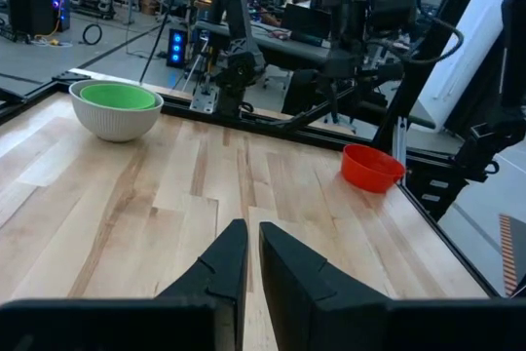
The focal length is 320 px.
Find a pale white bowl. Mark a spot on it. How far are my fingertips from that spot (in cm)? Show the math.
Where the fingertips would meet: at (254, 234), depth ≈ 11.0 cm
Pale white bowl: at (117, 125), depth ≈ 48.5 cm
Ahead = object depth - fingertip depth = 48.5 - 11.0 = 37.5 cm
Right of the fingertips ≈ -17.5 cm
Down from the fingertips ≈ -10.2 cm
Total distance = sqrt(ahead^2 + right^2 + down^2) = sqrt(37.5^2 + (-17.5)^2 + (-10.2)^2) = 42.6 cm
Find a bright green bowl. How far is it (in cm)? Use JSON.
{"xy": [121, 97], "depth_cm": 57.5}
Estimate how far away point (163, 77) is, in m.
3.719
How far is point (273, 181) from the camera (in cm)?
53.7
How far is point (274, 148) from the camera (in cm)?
65.3
